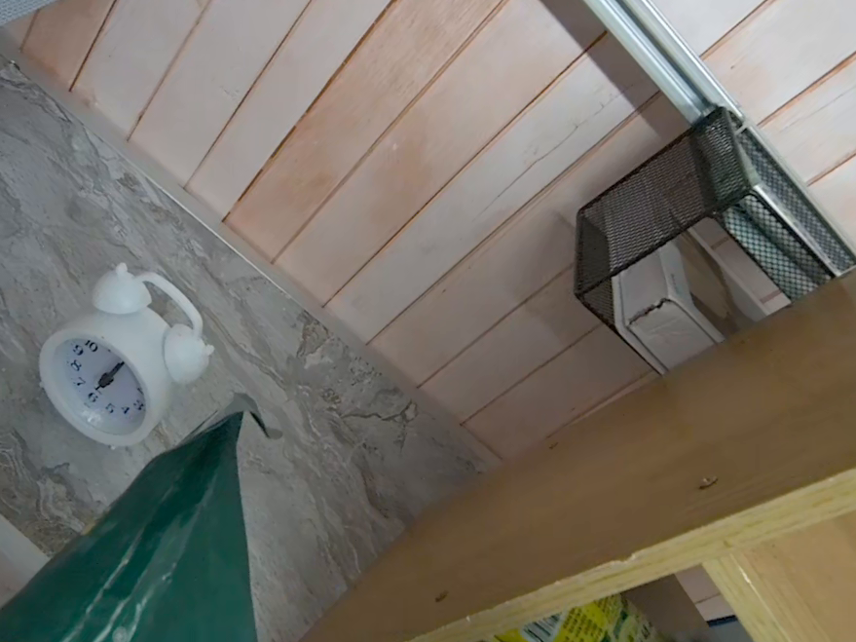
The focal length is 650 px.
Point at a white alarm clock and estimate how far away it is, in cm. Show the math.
Location: (116, 359)
Edges: (82, 318), (171, 398)
Apparent size = √((171 − 82)² + (398 − 318)²) = 120 px
Real size ≈ 7.1 cm
Depth = focal length × real size ÷ apparent size = 650 × 7.1 ÷ 120 = 38.5 cm
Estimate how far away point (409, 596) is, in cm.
38.4
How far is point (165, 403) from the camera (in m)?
0.41
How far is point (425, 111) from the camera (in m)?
0.56
